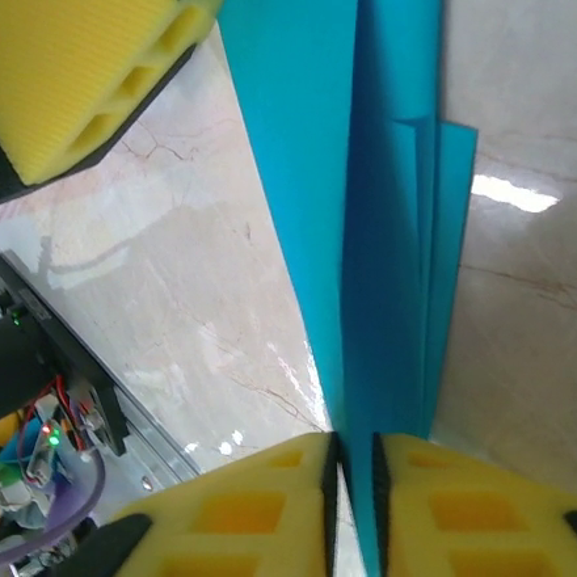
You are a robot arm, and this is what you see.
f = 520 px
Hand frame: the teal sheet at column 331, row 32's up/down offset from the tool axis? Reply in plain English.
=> In the eye-in-hand camera, the up/down gap between the gripper's aim and the teal sheet is 70 millimeters up.
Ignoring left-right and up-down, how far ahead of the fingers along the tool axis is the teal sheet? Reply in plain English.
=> The fingertips would draw even with the teal sheet after a forward move of 11 millimeters.
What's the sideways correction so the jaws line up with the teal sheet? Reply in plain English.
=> The off-center distance of the teal sheet from the gripper centerline is 4 millimeters to the left.
